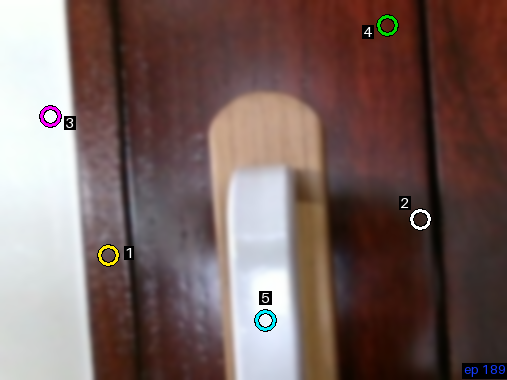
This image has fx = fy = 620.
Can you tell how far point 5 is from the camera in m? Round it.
roughly 0.13 m
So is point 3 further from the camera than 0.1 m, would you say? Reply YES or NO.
YES
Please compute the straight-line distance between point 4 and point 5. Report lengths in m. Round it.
roughly 0.08 m
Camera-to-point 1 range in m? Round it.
roughly 0.17 m
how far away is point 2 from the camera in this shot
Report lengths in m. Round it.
roughly 0.16 m
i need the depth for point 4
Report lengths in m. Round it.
roughly 0.16 m
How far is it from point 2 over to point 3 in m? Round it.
roughly 0.10 m
